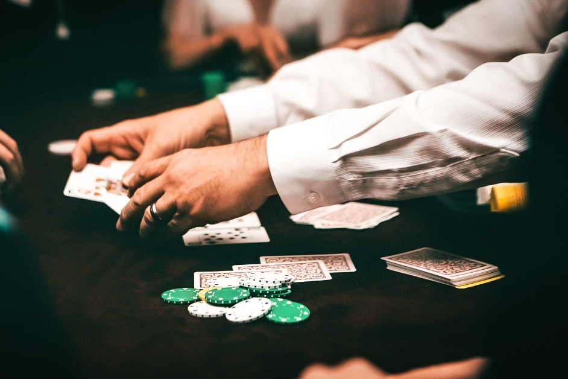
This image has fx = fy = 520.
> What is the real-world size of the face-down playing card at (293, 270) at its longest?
Roughly 8.5 centimeters
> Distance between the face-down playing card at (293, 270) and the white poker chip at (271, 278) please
Roughly 3.9 centimeters
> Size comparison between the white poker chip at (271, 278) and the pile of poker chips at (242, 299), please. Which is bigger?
The pile of poker chips
